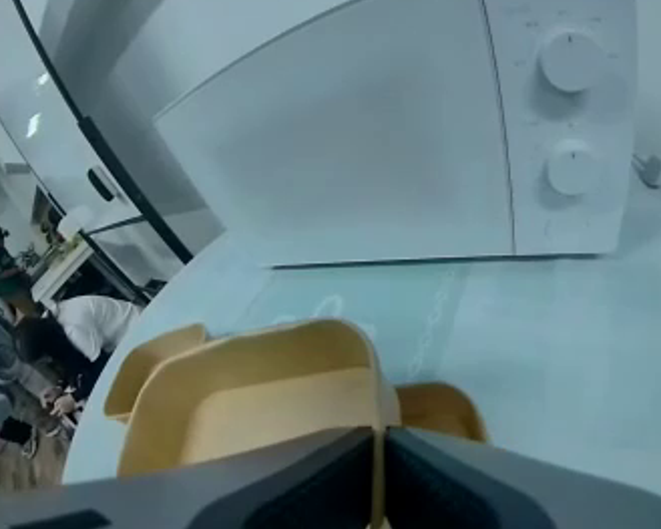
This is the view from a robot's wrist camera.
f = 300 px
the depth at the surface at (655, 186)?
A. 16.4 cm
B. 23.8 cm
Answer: B
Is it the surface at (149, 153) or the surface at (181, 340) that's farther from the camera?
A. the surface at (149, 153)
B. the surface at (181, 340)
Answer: A
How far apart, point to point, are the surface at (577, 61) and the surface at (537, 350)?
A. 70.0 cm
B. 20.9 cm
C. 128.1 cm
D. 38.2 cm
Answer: B
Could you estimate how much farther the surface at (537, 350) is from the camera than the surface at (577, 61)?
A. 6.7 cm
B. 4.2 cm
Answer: A
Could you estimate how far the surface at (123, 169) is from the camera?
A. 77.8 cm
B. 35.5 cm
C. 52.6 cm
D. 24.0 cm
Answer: A
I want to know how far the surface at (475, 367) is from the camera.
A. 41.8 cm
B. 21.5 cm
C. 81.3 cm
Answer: B
